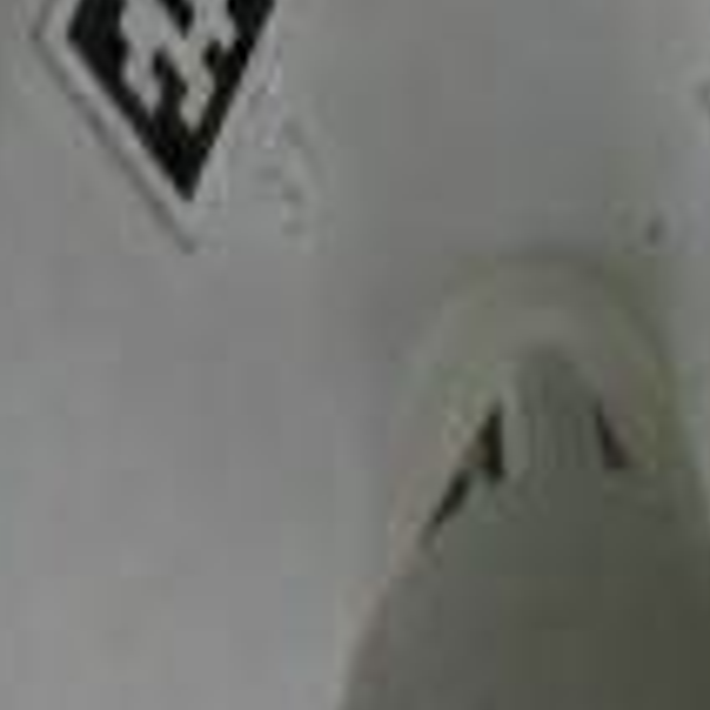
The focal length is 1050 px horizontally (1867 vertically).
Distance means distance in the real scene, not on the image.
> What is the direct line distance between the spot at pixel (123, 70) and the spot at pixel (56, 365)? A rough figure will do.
25 mm
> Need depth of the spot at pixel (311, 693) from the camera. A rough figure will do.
152 mm
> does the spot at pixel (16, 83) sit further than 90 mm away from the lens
yes
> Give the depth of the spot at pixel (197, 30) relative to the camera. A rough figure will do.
145 mm
